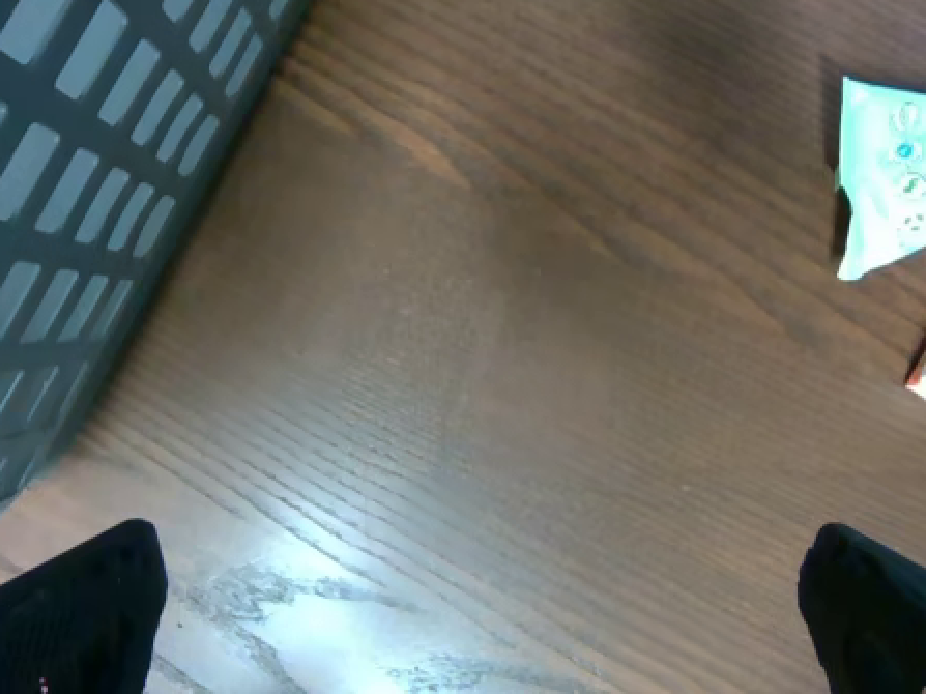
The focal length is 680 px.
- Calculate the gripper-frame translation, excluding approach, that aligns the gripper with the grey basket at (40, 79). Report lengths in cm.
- 10.7 cm left; 5.4 cm up.
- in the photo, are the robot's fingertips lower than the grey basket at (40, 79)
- Yes.
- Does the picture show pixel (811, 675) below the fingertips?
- Yes.
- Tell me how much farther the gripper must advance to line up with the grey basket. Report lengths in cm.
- 10.2 cm.
